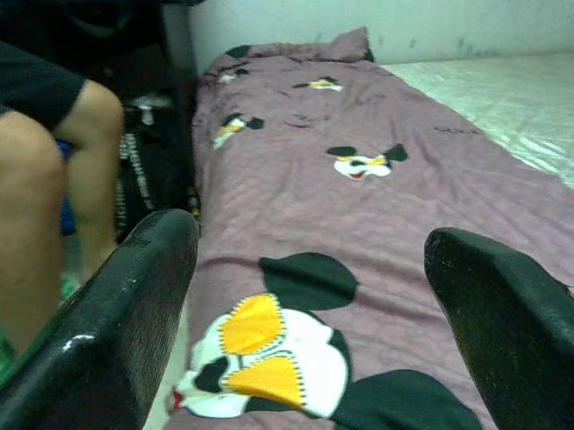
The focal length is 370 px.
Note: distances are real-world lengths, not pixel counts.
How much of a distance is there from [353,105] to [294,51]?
50.1 centimetres

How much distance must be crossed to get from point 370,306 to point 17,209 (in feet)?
1.55

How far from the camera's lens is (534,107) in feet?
2.82

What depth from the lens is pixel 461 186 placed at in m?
0.52

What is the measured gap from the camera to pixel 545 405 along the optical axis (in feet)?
0.19

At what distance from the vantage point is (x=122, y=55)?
0.90 meters

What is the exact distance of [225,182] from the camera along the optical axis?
595 mm

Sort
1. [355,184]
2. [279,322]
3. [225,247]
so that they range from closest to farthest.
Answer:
[279,322]
[225,247]
[355,184]

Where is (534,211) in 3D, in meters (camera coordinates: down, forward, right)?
(-0.007, 0.456, 0.307)

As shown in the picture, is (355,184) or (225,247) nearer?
(225,247)

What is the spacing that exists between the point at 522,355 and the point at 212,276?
1.286 feet

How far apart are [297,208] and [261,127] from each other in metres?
0.33

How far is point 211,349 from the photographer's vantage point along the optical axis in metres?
0.34

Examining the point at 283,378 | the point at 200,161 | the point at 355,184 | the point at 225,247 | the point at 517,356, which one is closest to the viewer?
the point at 517,356

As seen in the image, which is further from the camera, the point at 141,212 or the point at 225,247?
the point at 141,212

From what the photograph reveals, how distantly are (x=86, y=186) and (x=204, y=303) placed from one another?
55.9cm

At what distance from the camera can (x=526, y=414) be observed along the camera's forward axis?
2.45 inches

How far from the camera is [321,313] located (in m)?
0.34

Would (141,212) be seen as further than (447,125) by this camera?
Yes

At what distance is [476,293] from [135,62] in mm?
1022

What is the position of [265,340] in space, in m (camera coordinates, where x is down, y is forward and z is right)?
(0.109, 0.320, -0.021)

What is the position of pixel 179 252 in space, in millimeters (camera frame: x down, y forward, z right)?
(8, 86, -26)

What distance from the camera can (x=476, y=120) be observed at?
81.2 centimetres
